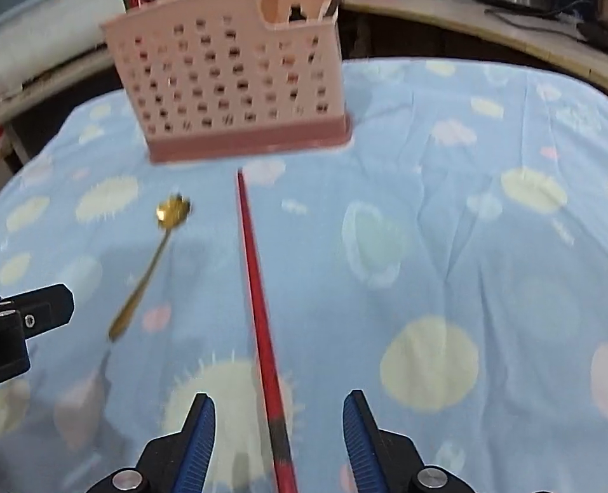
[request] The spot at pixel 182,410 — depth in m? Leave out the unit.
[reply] 0.164
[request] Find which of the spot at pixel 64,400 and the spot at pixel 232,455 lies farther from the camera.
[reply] spot at pixel 64,400
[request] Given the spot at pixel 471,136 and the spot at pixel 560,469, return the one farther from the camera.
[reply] spot at pixel 471,136
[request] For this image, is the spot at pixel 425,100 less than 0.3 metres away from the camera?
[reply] no
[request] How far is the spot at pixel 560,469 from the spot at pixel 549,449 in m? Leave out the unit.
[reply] 0.011
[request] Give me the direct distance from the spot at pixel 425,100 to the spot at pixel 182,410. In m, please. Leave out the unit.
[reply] 0.350
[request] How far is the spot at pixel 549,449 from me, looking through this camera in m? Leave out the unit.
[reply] 0.126
